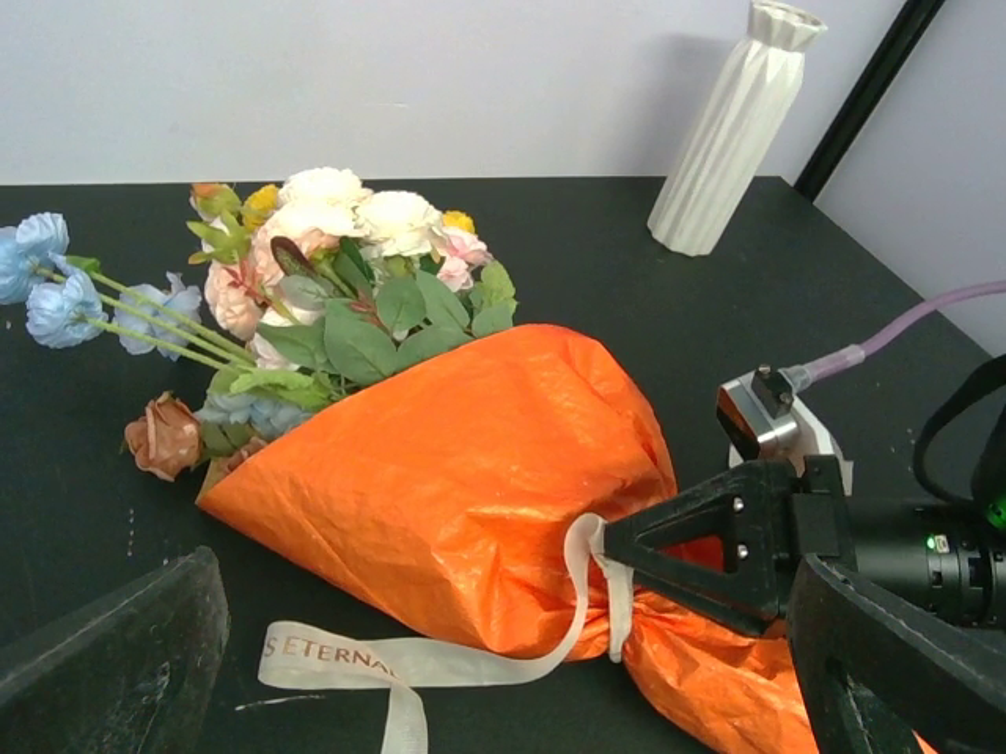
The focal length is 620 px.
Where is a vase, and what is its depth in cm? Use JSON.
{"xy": [734, 129], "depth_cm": 58.7}
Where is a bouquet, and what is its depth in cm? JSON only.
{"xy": [343, 283], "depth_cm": 37.4}
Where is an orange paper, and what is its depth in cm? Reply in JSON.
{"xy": [431, 494], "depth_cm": 31.1}
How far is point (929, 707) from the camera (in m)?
0.065
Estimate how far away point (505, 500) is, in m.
0.317
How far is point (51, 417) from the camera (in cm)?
38.3
